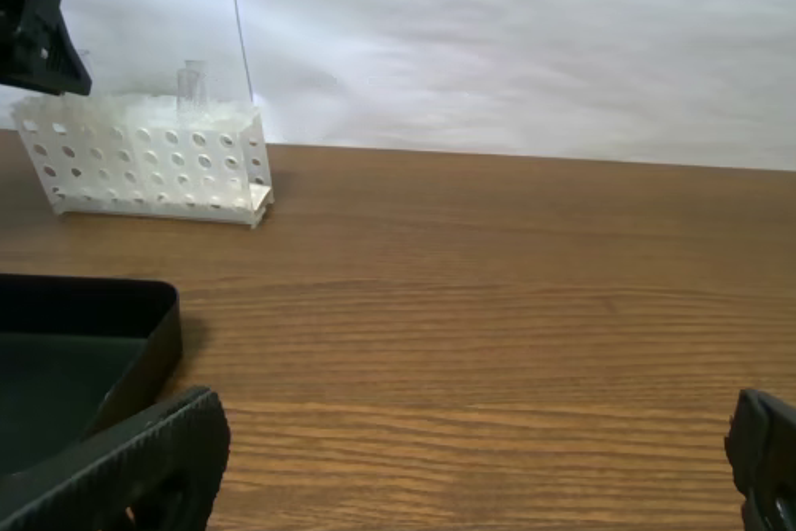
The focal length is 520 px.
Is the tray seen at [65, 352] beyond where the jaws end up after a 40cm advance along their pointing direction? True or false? false
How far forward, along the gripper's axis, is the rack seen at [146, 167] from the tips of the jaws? It's 33cm.
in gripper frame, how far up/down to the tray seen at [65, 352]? It's 13cm down in the gripper's frame.
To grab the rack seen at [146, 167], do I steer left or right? I'd say left.
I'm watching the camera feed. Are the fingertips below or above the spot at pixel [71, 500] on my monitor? In the picture, the fingertips are above the spot at pixel [71, 500].
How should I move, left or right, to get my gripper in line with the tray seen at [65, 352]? That's left.
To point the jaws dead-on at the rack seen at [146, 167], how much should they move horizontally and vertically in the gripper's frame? Move the gripper 28cm left and 6cm down.
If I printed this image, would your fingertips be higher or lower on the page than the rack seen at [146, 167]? The fingertips are lower in the image.
